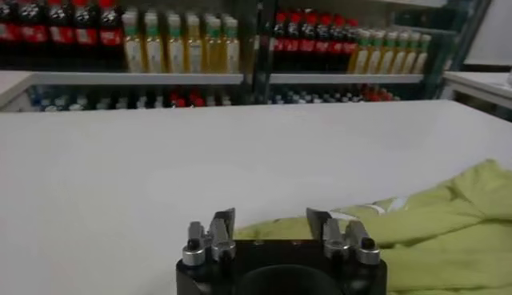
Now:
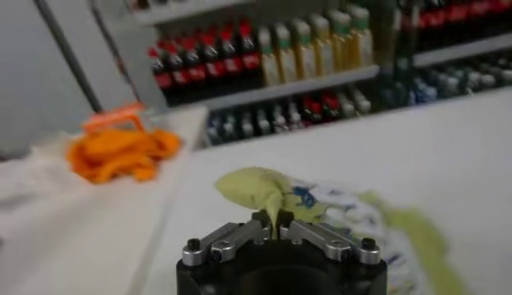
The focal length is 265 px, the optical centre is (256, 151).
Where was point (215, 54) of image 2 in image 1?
[63, 18]
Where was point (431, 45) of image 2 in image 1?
[287, 67]
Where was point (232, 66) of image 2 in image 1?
[84, 37]
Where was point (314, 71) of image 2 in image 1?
[182, 67]
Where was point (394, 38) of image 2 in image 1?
[254, 53]
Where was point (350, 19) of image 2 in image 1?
[220, 25]
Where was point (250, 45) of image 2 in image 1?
[109, 19]
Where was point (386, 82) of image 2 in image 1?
[247, 91]
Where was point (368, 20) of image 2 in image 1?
[236, 30]
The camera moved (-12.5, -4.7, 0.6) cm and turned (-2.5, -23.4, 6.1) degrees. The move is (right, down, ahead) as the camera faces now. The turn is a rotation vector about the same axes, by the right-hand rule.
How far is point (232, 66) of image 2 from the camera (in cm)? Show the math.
In image 1: (84, 37)
Lens distortion: small
With the camera's turn undone = (84, 37) rotated by (2.5, 23.4, -6.1) degrees = (200, 53)
Shift in x = 200 - 232 = -32 px
Pixels from centre = 200 - 256 = -56 px
Depth = (focal length * move right - pixels from centre * move ahead) / shift = (265 * (-12.5) - (-56) * 0.6) / (-32) = (-3312.5 - (-33.6)) / (-32) = -3278.9 / (-32) = 102.5 cm
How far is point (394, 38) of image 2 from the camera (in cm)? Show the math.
In image 1: (254, 53)
Lens distortion: small
With the camera's turn undone = (254, 53) rotated by (2.5, 23.4, -6.1) degrees = (356, 26)
Shift in x = 356 - 394 = -38 px
Pixels from centre = 356 - 256 = 100 px
Depth = (focal length * move right - pixels from centre * move ahead) / shift = (265 * (-12.5) - 100 * 0.6) / (-38) = (-3312.5 - 60) / (-38) = -3372.5 / (-38) = 88.8 cm
